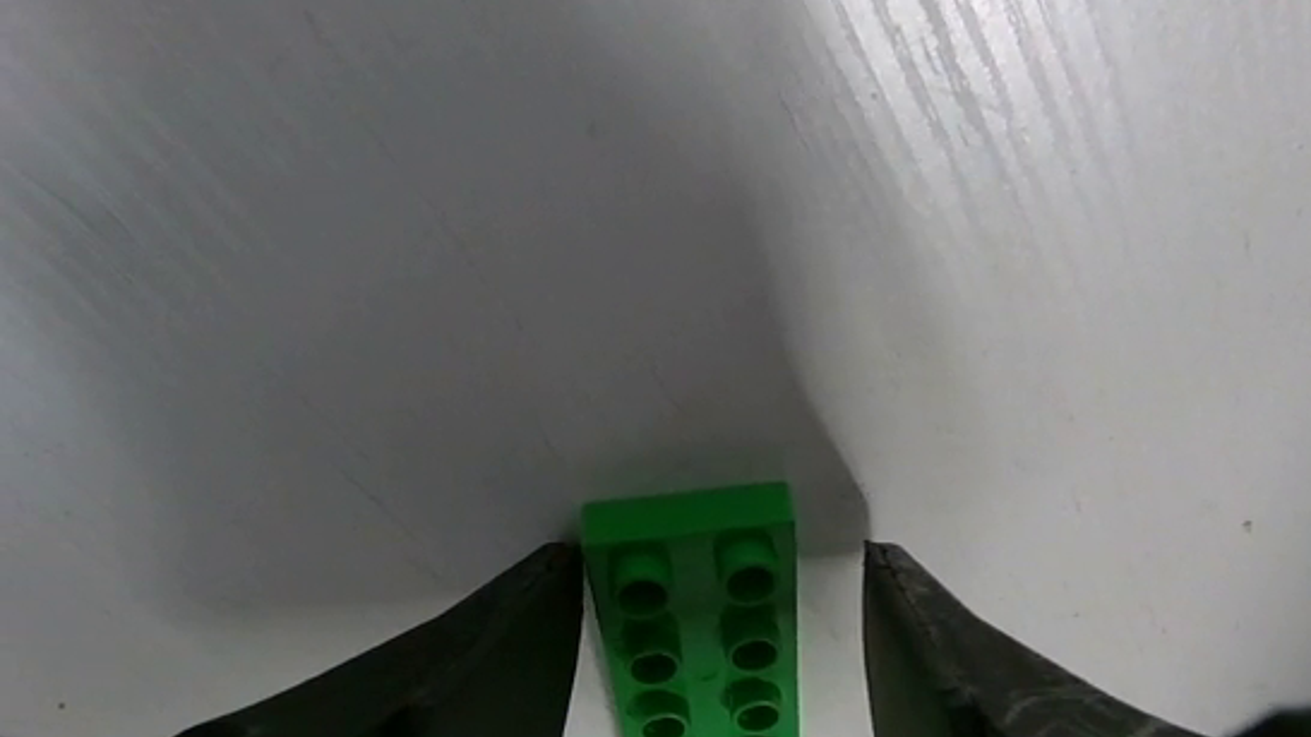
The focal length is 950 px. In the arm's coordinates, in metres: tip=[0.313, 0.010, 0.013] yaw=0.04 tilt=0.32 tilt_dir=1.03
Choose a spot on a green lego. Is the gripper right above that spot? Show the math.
Green lego: at (690, 572)
Where the gripper would land: (716, 561)
Error right in the picture ≈ -0.004 m
Error up in the picture ≈ 0.002 m
Picture right, in the arm's axes = (cos(yaw), sin(yaw)) = (cos(0.04), sin(0.04)) = (0.999, 0.040)
Picture up, in the arm's axes = (-sin(yaw), cos(yaw)) = (-0.040, 0.999)
Move = error right · picture right + error up · picture up = -0.004 · (0.999, 0.040) + 0.002 · (-0.040, 0.999) = (-0.004, 0.002) m
Goal = tip + move = (0.313, 0.010) + (-0.004, 0.002) = (0.309, 0.012) m
Distance to move = √((-0.004)² + 0.002²) = 0.004 m
Lined up (within 0.02 m)? 0.004 < 0.02, so yes
